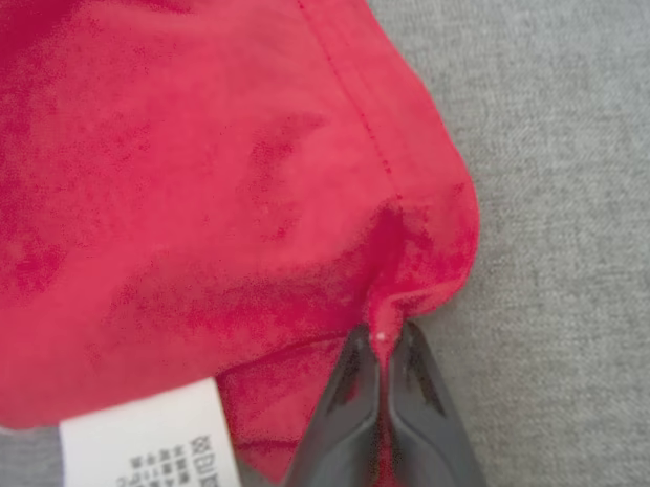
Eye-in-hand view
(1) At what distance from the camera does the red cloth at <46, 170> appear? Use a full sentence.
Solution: Relative to the camera, the red cloth at <46, 170> sits at a depth of 13.6 cm.
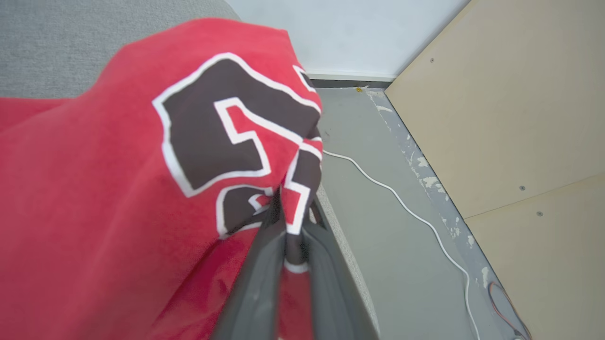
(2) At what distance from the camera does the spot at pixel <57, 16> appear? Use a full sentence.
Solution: Relative to the camera, the spot at pixel <57, 16> sits at a depth of 17.2 cm.
